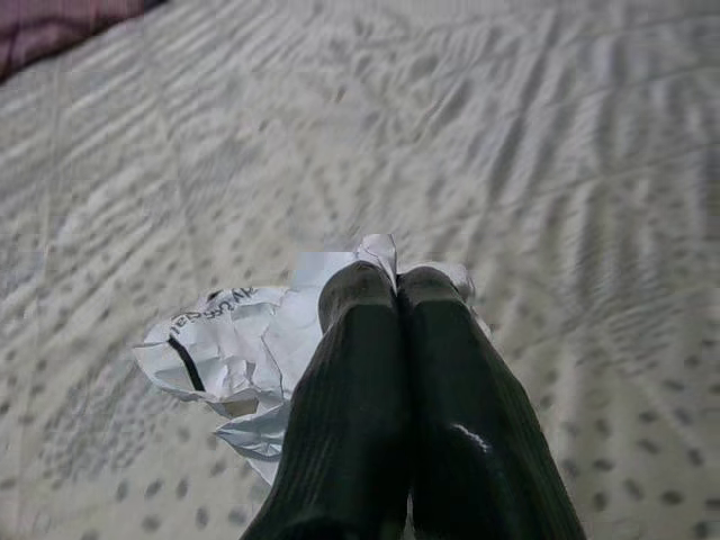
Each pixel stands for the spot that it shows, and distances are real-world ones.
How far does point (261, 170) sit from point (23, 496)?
0.810ft

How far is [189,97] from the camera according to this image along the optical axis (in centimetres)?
45.5

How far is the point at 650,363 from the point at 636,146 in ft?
0.633

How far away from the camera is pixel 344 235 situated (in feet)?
0.998

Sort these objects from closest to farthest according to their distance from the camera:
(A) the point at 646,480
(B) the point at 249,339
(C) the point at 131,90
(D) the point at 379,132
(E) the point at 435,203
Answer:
(B) the point at 249,339, (A) the point at 646,480, (E) the point at 435,203, (D) the point at 379,132, (C) the point at 131,90

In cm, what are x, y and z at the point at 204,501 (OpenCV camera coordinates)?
(-6.8, 10.3, 20.1)

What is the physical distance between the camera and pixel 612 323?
0.245 metres

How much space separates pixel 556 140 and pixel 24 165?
44.5 centimetres

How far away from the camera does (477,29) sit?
50.4 cm

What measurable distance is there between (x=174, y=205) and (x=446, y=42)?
1.099ft

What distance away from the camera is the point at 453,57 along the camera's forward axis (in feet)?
1.522

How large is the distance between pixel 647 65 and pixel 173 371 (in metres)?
0.492

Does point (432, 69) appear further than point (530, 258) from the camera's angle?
Yes

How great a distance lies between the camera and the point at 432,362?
0.065 metres

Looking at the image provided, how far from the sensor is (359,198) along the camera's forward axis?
32.9 centimetres

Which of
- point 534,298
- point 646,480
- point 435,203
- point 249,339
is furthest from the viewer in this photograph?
point 435,203

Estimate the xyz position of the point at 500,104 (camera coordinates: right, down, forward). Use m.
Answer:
(0.123, -0.142, 0.399)

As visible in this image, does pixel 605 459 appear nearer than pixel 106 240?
Yes

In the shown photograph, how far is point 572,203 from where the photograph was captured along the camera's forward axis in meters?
0.310

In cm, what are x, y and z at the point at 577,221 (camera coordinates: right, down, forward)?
(14.2, -3.0, 29.8)

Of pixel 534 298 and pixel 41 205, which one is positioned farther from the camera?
pixel 41 205

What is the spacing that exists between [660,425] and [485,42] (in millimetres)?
412

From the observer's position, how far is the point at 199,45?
21.14 inches
